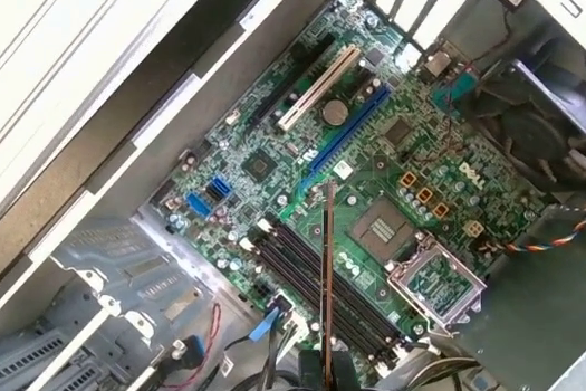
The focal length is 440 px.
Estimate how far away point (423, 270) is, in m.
0.368
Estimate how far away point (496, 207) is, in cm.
36.6
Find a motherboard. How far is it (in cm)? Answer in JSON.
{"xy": [342, 112], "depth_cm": 35.6}
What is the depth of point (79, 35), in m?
0.366
